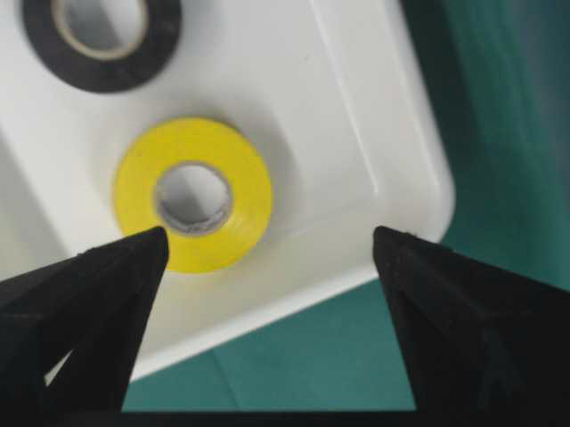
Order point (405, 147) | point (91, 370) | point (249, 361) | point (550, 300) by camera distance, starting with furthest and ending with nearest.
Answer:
point (249, 361) → point (405, 147) → point (91, 370) → point (550, 300)

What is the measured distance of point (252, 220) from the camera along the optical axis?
274 mm

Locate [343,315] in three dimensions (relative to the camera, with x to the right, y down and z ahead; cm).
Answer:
(3.4, 5.2, 32.0)

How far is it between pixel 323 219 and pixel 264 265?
1.56 inches

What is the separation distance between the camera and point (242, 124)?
0.923 feet

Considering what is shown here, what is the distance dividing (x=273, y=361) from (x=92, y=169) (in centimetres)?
14.1

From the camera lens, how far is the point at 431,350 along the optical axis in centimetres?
12.4

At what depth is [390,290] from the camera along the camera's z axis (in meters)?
0.148

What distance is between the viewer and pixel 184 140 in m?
0.260

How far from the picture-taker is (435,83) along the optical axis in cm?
29.0

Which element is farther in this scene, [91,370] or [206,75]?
[206,75]

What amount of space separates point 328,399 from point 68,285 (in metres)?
0.255

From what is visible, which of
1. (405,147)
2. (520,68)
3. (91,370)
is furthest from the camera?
(520,68)

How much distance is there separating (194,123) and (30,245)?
0.103 meters

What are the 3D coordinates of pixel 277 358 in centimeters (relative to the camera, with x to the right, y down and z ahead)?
(-0.2, 7.6, 32.1)

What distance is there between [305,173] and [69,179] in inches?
4.53

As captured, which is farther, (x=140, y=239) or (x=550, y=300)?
(x=140, y=239)

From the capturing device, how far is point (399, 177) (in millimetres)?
286

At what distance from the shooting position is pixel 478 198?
0.312 m

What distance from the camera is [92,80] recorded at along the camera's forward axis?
24.7 cm

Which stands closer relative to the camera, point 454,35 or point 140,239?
point 140,239

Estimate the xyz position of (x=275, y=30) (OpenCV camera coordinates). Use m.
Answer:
(-0.003, -0.090, 0.272)

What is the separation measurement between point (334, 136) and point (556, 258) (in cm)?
14.9
